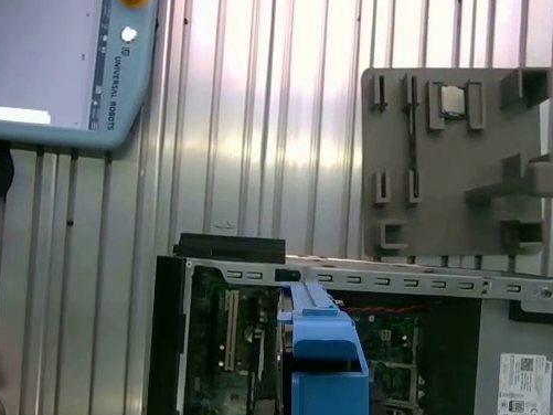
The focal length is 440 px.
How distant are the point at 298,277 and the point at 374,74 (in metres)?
0.292

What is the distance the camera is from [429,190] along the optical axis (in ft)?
1.648

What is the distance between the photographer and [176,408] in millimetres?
326

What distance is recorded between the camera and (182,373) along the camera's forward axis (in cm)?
33.1

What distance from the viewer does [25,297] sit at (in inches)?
19.97

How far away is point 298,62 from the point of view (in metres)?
0.525

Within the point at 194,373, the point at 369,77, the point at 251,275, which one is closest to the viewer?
the point at 251,275

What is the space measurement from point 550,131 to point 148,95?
0.477 metres

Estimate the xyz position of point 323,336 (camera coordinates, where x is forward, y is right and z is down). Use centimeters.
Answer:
(12.3, 1.3, 3.7)

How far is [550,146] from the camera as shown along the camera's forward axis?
51.4cm

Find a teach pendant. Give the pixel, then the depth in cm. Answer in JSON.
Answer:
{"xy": [46, 51], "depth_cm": 49.7}

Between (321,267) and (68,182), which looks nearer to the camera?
(321,267)

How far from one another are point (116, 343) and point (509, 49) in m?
0.579

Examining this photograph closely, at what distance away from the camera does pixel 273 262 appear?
0.342 meters

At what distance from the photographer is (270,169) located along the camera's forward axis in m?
0.515

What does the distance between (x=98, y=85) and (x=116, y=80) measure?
2.2 cm

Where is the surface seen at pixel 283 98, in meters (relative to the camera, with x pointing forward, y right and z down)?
(0.525, 0.008, -0.128)
